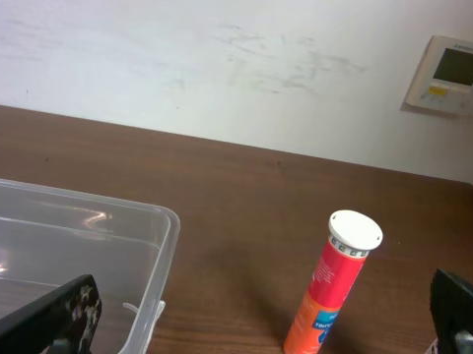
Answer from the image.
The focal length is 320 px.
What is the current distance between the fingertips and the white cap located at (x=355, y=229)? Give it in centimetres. 12.0 cm
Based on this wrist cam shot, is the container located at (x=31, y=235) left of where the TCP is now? yes
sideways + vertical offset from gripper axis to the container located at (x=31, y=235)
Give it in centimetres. 17.8 cm to the left; 7.7 cm down
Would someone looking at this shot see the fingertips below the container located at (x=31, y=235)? yes
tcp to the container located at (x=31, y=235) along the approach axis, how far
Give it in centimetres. 13.7 cm
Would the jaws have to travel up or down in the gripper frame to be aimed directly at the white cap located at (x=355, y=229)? down
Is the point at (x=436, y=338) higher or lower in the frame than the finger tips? lower
